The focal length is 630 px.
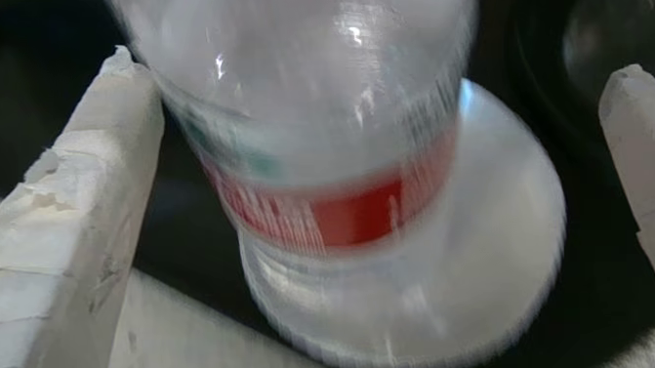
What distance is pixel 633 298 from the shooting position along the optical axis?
0.627 feet

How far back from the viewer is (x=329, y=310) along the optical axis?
180 millimetres

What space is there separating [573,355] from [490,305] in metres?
0.034

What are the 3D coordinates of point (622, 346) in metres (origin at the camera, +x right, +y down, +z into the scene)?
(0.085, 0.047, 0.185)

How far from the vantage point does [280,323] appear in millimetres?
183

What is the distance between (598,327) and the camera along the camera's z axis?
18.9 cm

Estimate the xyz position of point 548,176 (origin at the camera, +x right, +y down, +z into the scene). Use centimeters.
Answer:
(6.3, -0.2, 18.1)

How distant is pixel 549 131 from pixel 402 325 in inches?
2.92

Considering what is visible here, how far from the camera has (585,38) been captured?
161 mm

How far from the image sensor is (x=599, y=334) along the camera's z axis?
0.615ft

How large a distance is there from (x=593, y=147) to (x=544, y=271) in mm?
42

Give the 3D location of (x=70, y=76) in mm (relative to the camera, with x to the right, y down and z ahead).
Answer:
(-96, -40, 232)

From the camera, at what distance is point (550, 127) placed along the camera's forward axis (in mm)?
190

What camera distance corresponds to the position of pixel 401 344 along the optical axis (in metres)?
0.174

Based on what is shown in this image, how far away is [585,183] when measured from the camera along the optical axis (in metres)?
0.198
